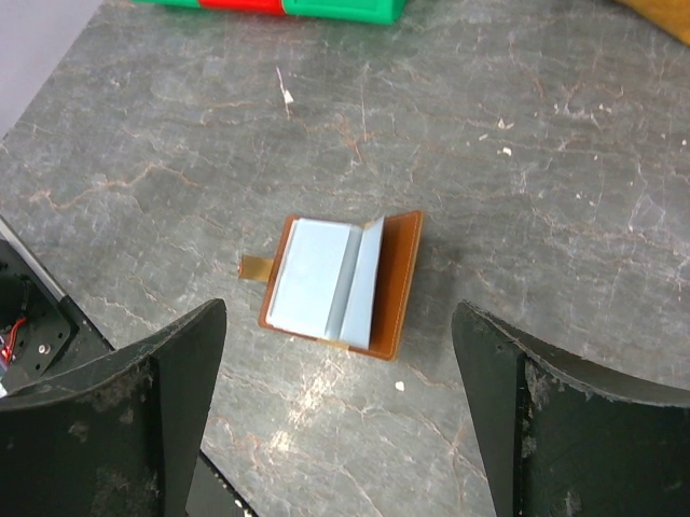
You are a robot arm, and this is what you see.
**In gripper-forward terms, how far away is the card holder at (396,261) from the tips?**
About 10.0 cm

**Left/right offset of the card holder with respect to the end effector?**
3.9 cm to the right

